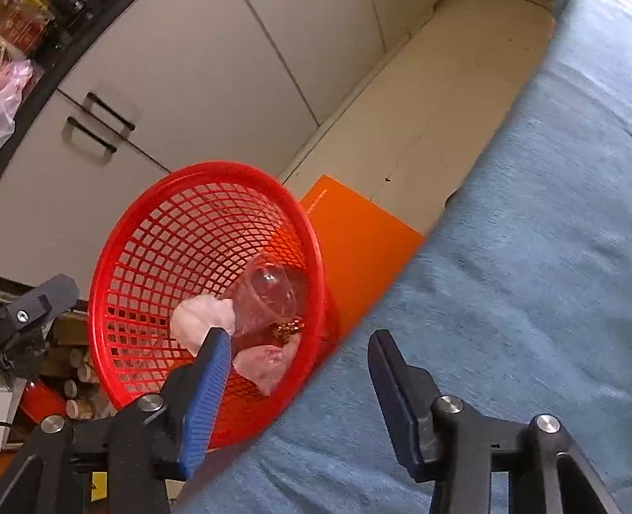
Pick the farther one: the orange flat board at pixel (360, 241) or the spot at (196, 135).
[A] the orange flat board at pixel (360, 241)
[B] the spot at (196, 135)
[B] the spot at (196, 135)

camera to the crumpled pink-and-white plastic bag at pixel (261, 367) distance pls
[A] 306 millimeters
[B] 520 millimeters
[A] 306 millimeters

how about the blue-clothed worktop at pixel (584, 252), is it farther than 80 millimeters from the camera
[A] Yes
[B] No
[A] Yes

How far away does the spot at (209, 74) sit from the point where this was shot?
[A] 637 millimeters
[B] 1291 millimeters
[A] 637 millimeters

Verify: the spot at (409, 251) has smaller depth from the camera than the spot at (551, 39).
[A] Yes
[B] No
[B] No

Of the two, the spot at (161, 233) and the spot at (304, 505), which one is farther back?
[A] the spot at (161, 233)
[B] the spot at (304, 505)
[A] the spot at (161, 233)

